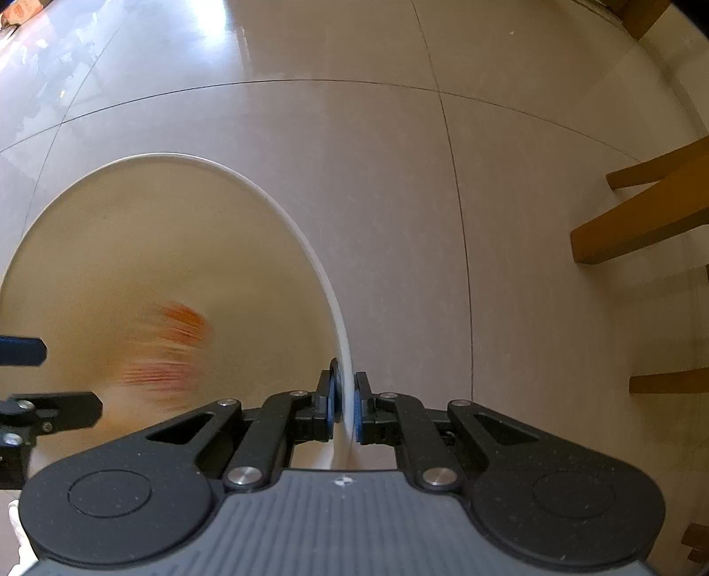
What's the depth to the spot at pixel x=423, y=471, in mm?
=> The camera is 60 mm from the spot at pixel x=423, y=471.
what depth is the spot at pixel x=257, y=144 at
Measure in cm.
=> The spot at pixel x=257, y=144 sits about 42.9 cm away.
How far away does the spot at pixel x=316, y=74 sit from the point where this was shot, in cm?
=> I'd say 46.2 cm.
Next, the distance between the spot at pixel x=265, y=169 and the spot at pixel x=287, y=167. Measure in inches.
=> 1.3 in or so.
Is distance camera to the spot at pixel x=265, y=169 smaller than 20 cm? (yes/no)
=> No
